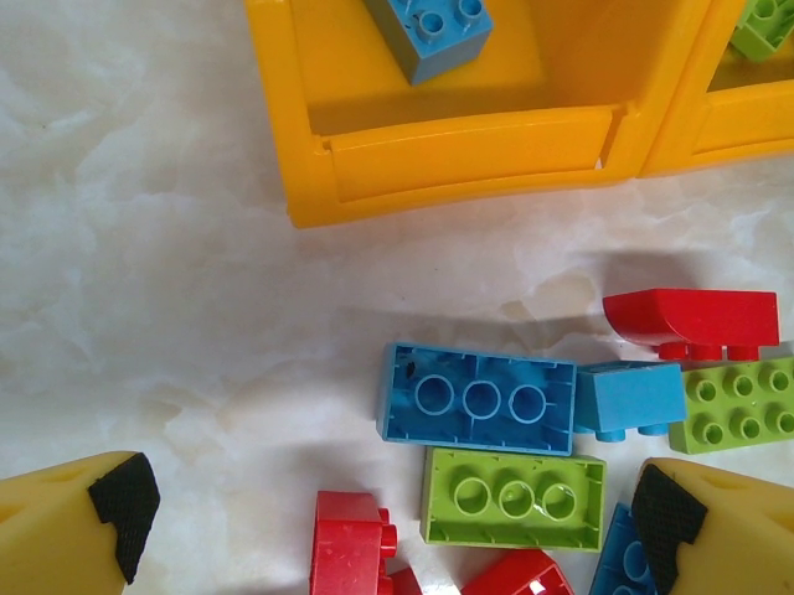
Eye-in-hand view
Does a 1 cm opening suffice to grasp the blue brick at (462, 399) across its width? Return JSON.
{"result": false}
how long the blue brick at (462, 399) is (cm)? Roughly is fine. Return JSON.
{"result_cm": 6}
Give the depth of the blue brick at (462, 399) relative to the camera. Use cm. Roughly is fine. Return JSON.
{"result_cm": 16}
how far between the blue brick at (462, 399) and the lime green lego at (486, 498)
Use cm. Roughly is fine. Return JSON.
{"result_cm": 4}
